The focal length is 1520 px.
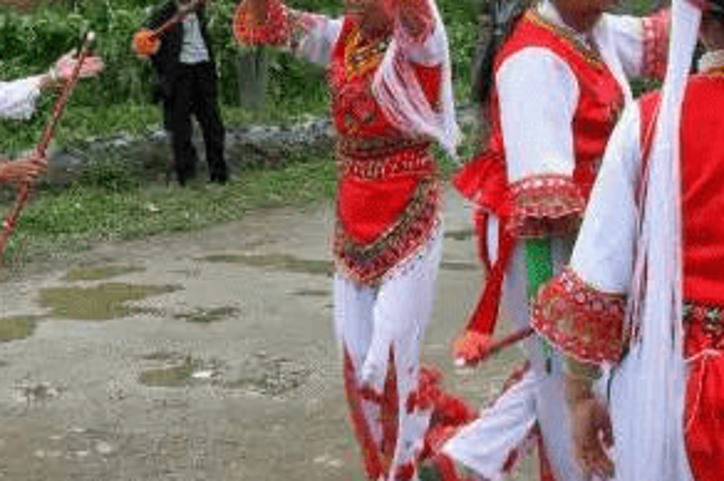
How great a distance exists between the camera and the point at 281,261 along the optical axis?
947 centimetres

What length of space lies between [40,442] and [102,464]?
40 cm

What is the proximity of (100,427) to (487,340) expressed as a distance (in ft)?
7.23

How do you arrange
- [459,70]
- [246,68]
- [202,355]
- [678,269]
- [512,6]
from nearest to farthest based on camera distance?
[678,269], [202,355], [512,6], [246,68], [459,70]

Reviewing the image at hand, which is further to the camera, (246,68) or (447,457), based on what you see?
(246,68)

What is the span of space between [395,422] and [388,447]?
0.11 metres

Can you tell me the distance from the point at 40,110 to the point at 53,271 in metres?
4.71

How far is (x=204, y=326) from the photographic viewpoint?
7696 mm

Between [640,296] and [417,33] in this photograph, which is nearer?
[640,296]

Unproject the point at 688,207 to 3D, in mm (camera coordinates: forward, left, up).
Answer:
(2793, -593, 61)

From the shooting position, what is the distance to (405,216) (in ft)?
15.8

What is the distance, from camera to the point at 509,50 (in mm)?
4086

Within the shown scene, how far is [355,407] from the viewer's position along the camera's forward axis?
4.98m

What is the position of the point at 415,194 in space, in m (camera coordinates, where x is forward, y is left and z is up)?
(4.85, -0.17, 0.15)

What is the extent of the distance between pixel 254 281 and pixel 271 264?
559 mm

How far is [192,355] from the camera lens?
709 centimetres

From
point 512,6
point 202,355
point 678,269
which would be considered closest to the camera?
point 678,269

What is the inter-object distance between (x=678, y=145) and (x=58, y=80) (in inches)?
144

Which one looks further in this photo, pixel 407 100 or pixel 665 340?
pixel 407 100

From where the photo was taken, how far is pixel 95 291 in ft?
28.1

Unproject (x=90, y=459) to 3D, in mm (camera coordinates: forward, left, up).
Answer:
(5584, 998, -806)

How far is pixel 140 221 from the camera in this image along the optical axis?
1068cm

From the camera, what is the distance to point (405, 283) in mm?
4788
